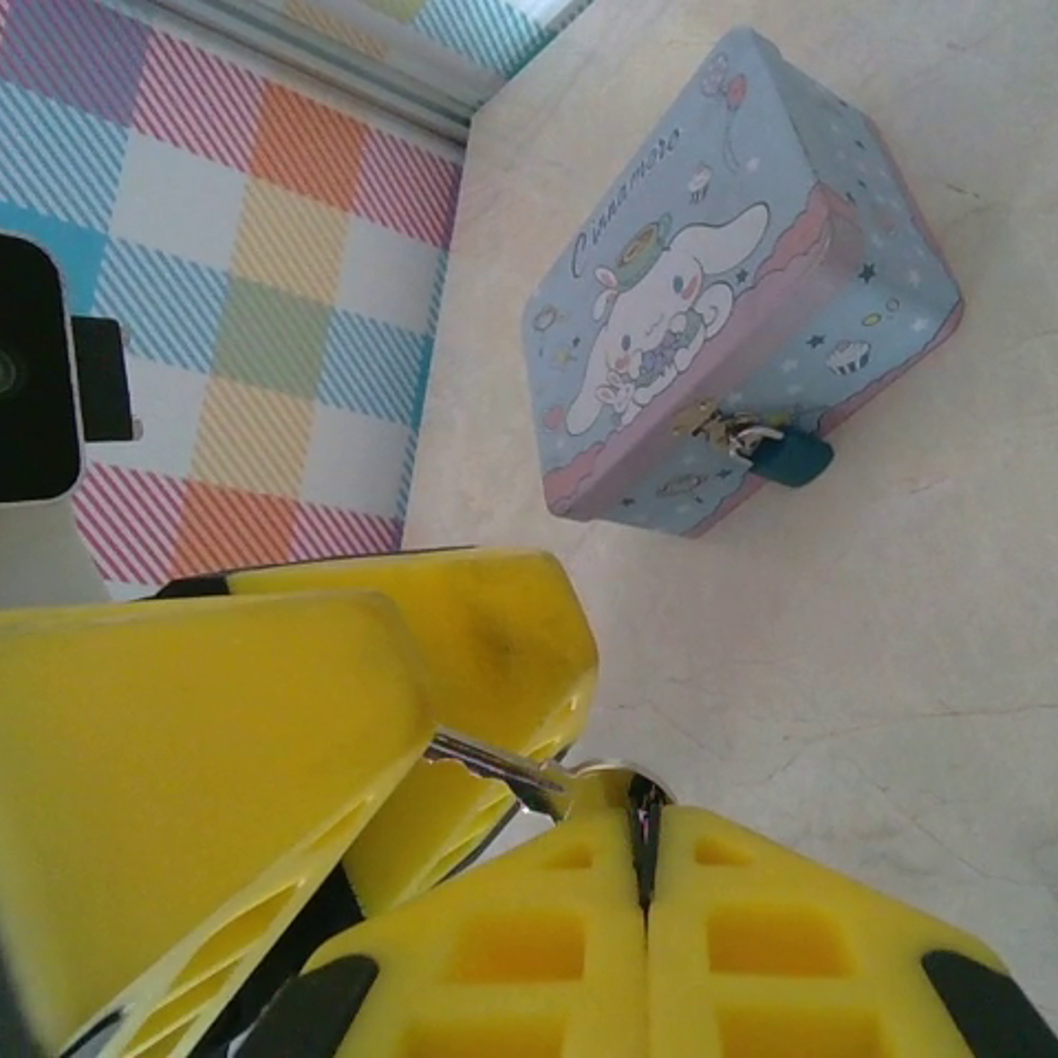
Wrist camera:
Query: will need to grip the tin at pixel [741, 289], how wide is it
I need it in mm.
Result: About 198 millimeters across.
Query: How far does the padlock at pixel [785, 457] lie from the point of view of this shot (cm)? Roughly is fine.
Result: 34 centimeters or so.
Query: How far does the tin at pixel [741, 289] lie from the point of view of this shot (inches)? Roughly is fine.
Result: It's roughly 12 inches from the lens.
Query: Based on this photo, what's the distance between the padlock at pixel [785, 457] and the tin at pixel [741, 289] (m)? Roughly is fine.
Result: It comes to 0.07 meters.
